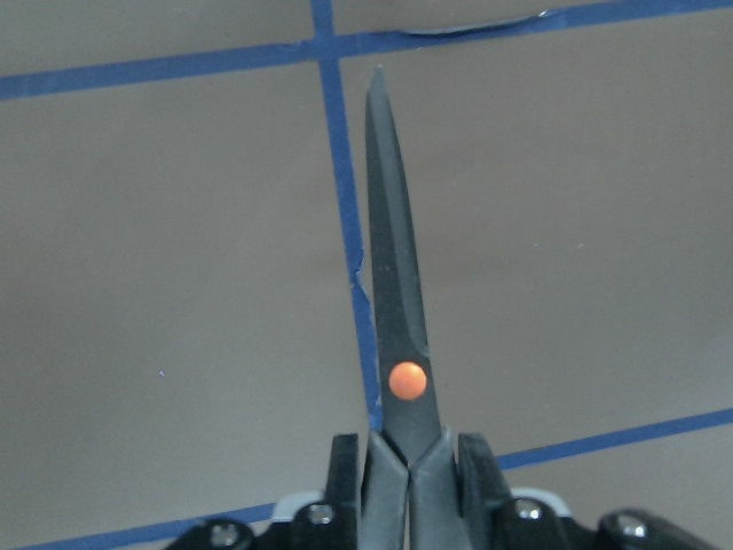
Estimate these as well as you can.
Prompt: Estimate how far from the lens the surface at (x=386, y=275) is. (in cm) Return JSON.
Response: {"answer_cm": 15.2}

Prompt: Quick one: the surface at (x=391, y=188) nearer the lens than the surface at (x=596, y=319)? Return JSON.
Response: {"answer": true}

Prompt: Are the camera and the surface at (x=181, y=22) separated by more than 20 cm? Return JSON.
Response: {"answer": true}

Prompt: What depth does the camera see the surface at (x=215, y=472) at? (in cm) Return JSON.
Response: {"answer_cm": 32.5}

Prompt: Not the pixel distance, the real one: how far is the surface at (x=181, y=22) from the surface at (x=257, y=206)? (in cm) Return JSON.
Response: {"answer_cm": 9.9}

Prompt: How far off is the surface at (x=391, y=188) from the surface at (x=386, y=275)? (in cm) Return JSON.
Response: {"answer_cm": 2.5}

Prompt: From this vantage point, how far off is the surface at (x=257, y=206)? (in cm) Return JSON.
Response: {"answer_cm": 29.4}

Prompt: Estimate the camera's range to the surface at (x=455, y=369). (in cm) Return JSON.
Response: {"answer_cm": 33.1}

